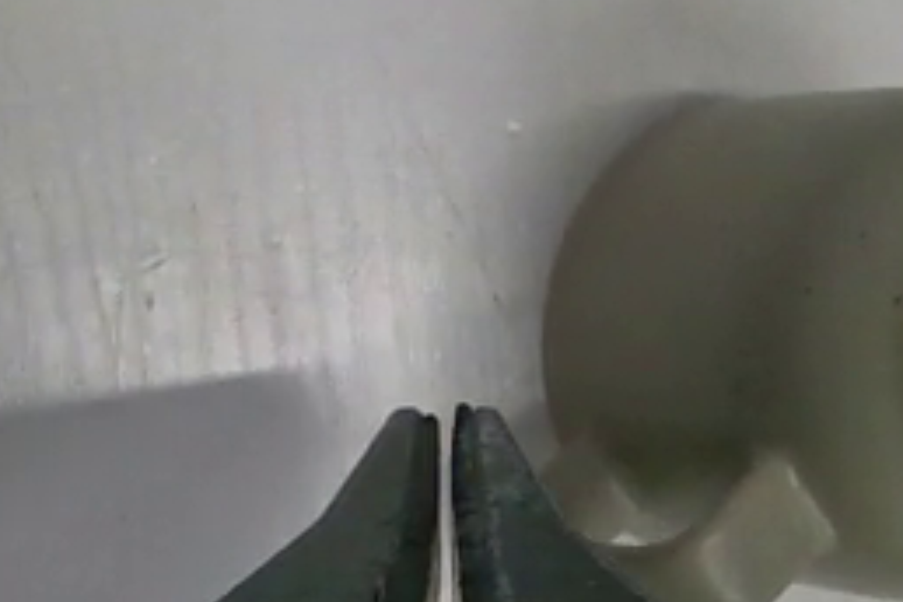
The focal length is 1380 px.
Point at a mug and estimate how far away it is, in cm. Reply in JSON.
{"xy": [852, 327], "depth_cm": 14.4}
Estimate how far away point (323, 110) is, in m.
0.17
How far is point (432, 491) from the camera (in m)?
0.12
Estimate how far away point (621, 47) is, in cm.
18.8
